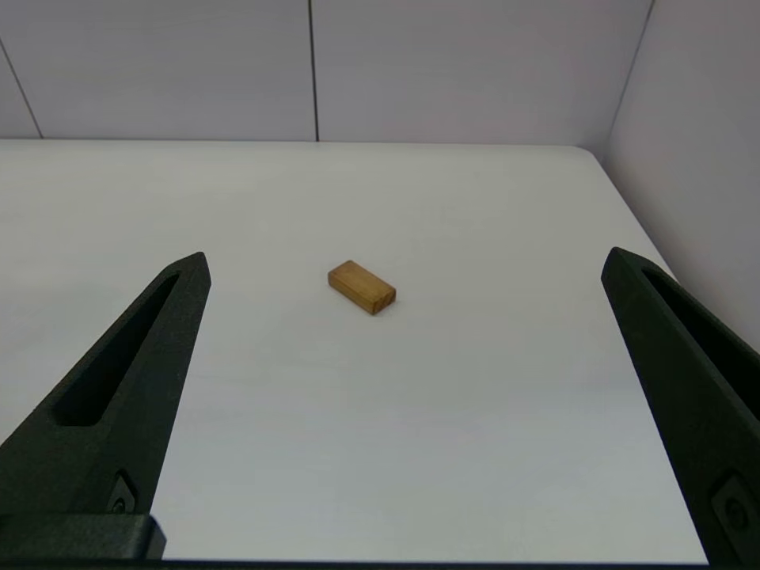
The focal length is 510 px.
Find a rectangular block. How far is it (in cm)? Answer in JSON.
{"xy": [362, 286], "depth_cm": 44.0}
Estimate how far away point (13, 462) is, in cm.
7.0
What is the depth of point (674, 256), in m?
0.526
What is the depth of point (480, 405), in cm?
36.2
